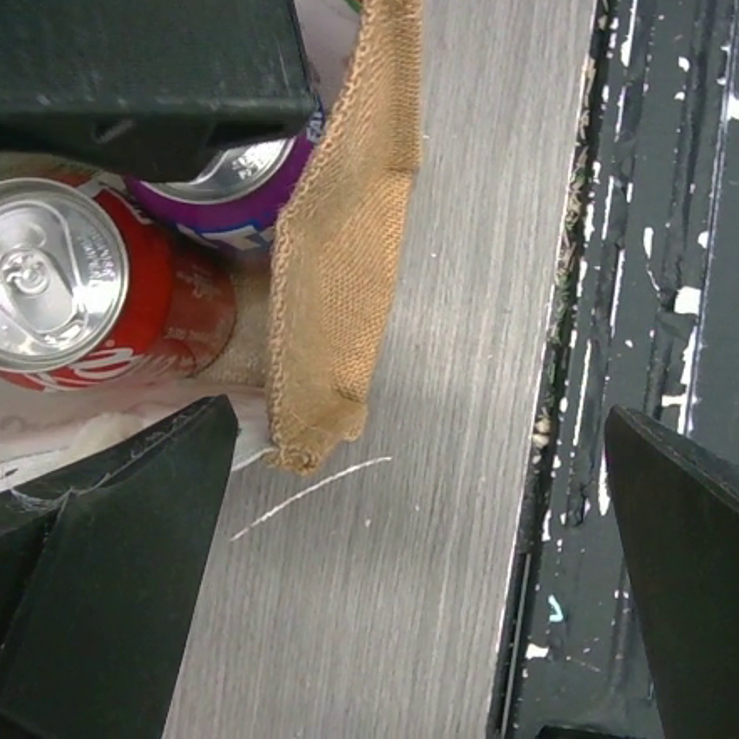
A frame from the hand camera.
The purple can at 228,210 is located 8.8 centimetres from the end effector's fingertips.
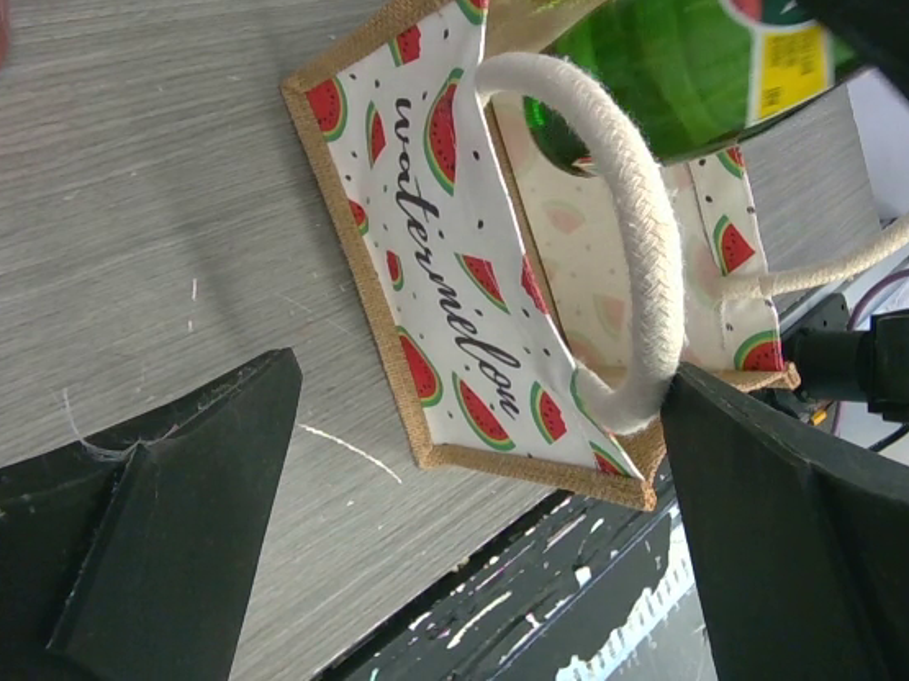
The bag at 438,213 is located 12.1 centimetres from the end effector's fingertips.
